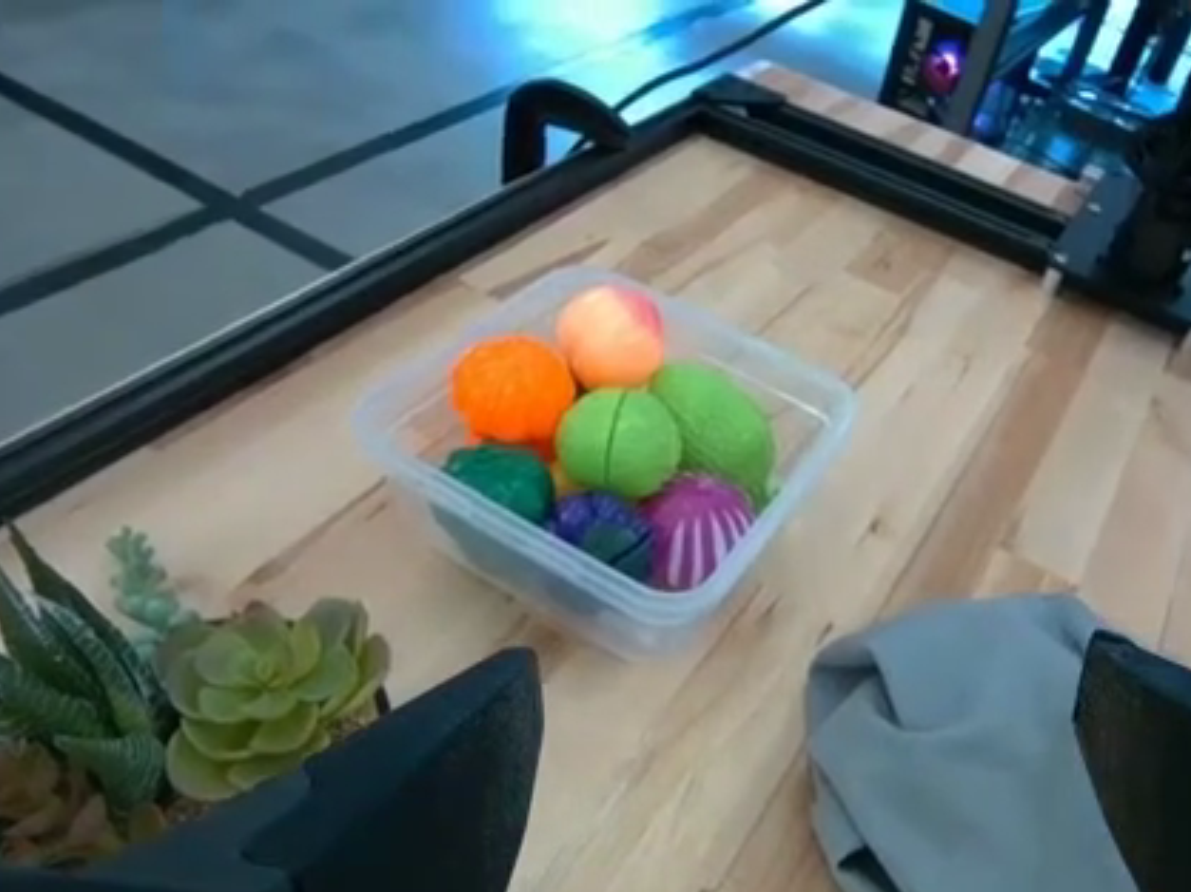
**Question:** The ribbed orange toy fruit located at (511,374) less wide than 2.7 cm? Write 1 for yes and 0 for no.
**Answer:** 0

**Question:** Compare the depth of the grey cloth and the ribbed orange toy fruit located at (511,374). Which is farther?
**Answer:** the ribbed orange toy fruit

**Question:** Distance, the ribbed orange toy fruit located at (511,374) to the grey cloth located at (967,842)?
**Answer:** 25.3 cm

